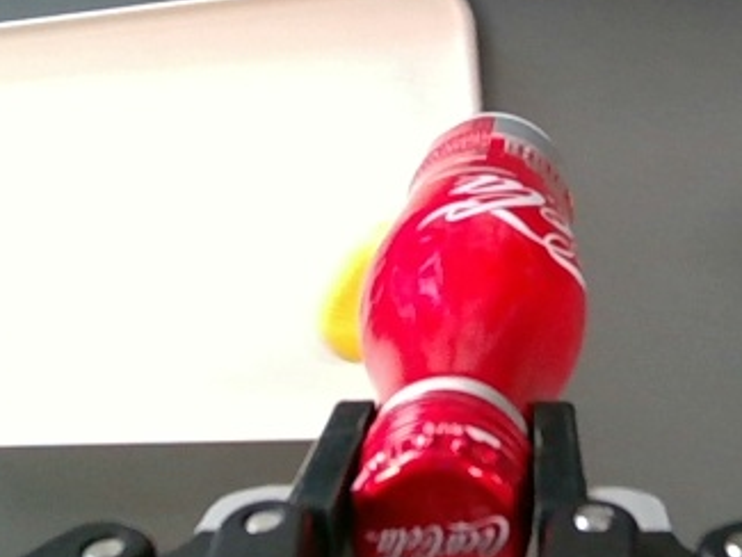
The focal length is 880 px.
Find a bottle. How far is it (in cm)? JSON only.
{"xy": [476, 288], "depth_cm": 16.1}
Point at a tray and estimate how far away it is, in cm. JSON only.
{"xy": [124, 195], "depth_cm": 53.7}
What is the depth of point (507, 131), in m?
0.223
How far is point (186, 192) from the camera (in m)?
0.530
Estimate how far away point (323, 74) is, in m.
0.519
